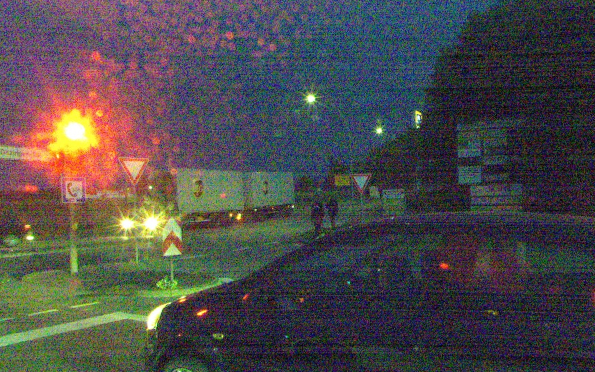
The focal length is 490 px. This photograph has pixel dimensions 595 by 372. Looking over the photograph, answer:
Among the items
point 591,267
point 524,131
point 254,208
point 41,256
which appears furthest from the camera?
point 254,208

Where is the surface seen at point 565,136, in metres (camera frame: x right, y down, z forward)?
(11.81, -2.10, 21.19)

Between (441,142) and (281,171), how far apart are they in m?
20.4

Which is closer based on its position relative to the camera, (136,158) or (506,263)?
(506,263)

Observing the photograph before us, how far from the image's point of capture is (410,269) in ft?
8.84

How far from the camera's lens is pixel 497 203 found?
2424 centimetres

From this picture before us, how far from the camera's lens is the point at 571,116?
1992 centimetres

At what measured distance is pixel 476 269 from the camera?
7.85 ft

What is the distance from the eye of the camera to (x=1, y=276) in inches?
483

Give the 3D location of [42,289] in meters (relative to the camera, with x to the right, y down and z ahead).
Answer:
(-5.14, 2.02, 10.10)

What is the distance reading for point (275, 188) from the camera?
42855 millimetres

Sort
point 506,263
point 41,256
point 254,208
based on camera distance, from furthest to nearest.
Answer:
point 254,208 > point 41,256 > point 506,263

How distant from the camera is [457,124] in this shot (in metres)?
24.8

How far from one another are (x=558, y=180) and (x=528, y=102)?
14.3 ft

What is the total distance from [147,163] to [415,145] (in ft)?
53.9

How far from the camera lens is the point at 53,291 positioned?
9.80m

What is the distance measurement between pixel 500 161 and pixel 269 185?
2168cm

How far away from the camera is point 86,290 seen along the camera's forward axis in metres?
9.80

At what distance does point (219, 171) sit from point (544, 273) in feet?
111

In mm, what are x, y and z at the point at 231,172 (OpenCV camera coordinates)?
(-4827, -959, 36839)

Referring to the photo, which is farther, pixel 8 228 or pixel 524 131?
pixel 8 228

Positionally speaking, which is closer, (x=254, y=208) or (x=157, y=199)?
(x=157, y=199)

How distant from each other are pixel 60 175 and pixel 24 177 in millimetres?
729
